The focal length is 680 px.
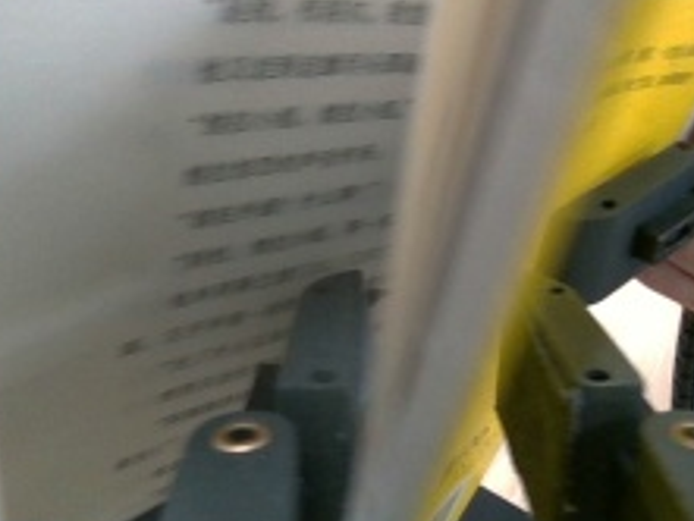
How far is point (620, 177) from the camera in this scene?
13.8cm

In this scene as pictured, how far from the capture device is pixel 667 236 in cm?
13.9

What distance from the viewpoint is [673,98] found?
14.6 cm

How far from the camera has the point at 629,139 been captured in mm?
140

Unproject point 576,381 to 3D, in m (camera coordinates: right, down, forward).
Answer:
(0.025, 0.013, 0.074)

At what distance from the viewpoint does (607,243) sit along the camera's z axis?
12.9 cm

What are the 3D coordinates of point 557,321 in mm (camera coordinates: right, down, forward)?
(27, 8, 87)

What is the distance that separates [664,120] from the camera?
0.149 metres

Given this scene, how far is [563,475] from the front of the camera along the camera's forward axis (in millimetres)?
75

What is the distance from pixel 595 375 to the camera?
7.6 centimetres

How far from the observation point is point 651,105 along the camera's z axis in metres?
0.138
